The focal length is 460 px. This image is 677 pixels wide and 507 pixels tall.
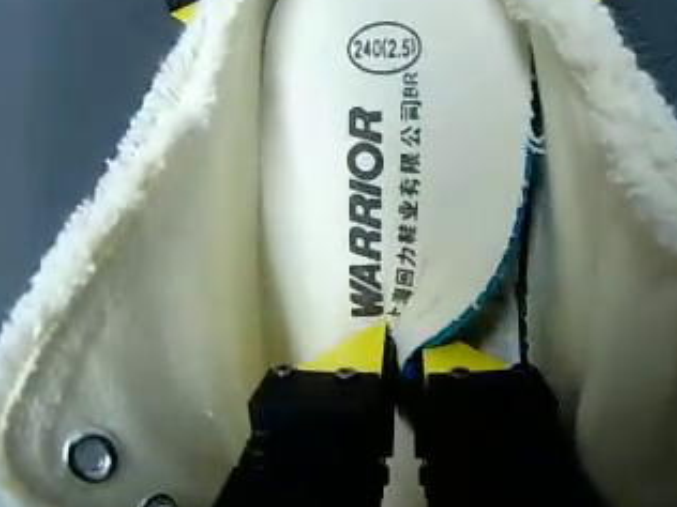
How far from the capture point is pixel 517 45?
7.4cm

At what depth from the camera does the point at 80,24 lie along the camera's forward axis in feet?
0.547

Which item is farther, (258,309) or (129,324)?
(258,309)

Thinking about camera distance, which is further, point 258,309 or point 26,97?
point 26,97

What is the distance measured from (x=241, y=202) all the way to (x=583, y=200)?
66 millimetres

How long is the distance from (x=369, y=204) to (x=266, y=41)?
45 millimetres

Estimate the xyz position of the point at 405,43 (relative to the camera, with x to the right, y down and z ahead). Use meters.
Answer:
(0.013, -0.042, 0.084)

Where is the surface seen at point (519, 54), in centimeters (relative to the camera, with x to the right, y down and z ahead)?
(3.4, -3.7, 7.4)

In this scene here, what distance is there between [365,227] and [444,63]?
38mm

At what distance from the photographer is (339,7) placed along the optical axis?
0.088 m

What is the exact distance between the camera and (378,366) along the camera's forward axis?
0.086 metres

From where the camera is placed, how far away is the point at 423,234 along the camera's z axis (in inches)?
3.59

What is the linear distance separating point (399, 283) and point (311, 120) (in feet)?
0.131

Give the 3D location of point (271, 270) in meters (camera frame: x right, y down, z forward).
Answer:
(-0.016, 0.004, 0.105)

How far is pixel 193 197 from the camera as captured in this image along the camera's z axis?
7.9 cm

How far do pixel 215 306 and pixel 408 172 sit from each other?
0.047m

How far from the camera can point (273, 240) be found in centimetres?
10.4

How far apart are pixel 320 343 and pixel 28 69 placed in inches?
8.72

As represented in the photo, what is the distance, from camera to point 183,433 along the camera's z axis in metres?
0.074

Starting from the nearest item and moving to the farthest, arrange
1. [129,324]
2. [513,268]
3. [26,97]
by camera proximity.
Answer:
[129,324] < [513,268] < [26,97]

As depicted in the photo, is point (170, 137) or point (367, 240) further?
point (367, 240)

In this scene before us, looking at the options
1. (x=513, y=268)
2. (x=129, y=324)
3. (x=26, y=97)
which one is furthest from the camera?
(x=26, y=97)

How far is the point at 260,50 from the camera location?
0.094m
